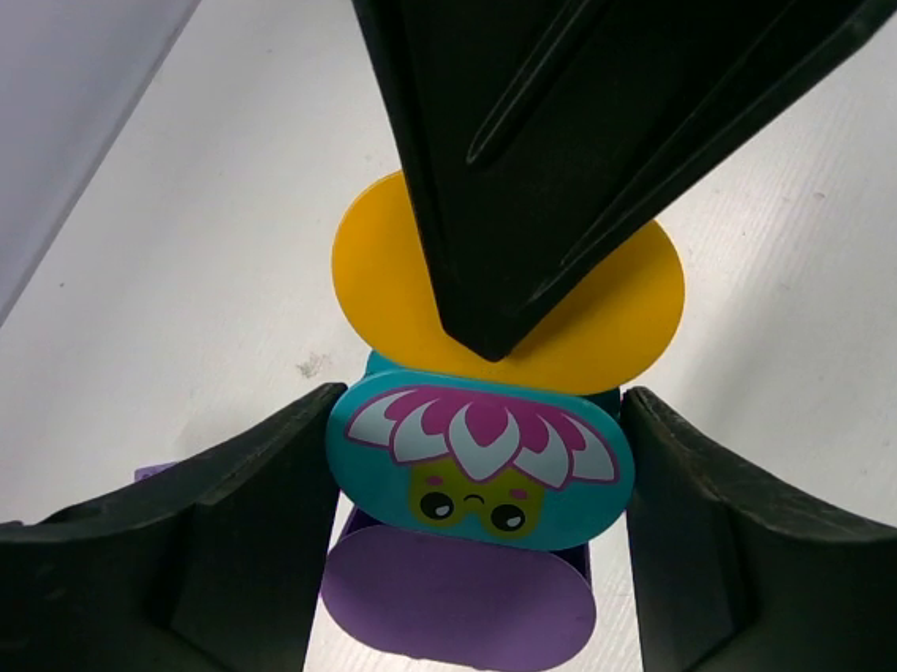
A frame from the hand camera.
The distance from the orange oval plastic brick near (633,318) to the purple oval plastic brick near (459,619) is 7cm.
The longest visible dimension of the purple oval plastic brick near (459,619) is 6cm.
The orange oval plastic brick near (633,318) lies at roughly 11cm from the camera.
